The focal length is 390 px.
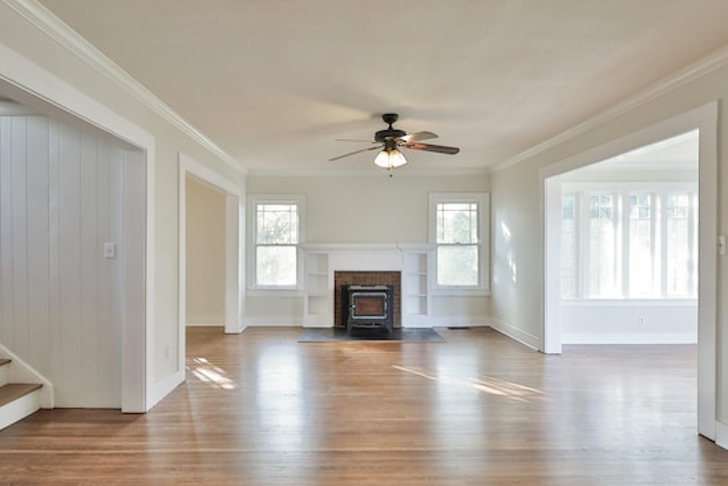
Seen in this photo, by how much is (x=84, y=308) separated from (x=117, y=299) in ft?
0.95

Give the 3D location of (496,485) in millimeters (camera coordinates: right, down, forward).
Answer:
(737, 1353, 2191)

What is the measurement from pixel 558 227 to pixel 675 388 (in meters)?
2.07

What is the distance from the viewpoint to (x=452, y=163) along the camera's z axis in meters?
6.19

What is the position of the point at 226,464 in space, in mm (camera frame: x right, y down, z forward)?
(-845, 1358, 2404)

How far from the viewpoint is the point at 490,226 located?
673cm

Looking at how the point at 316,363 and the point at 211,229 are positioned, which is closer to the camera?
the point at 316,363

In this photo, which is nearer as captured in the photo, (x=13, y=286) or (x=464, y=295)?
(x=13, y=286)

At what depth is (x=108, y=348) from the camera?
3242mm

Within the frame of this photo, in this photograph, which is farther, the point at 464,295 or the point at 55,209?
the point at 464,295

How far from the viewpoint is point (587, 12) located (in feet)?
6.94

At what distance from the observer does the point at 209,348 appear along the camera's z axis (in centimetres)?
525

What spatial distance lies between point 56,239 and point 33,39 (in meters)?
1.72

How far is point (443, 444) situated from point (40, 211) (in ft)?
11.9

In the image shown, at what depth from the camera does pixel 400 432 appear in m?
2.83

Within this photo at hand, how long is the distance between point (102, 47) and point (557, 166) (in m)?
4.53

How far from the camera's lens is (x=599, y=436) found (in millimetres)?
2794

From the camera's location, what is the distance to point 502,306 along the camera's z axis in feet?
20.5

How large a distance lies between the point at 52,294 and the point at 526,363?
4.76 m

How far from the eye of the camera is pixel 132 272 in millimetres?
3187

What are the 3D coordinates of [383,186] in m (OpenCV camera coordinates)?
(0.33, -0.97, 6.76)

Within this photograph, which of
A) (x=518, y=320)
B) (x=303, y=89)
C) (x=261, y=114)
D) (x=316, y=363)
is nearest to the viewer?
(x=303, y=89)

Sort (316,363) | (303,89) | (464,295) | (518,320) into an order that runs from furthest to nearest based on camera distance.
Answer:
1. (464,295)
2. (518,320)
3. (316,363)
4. (303,89)
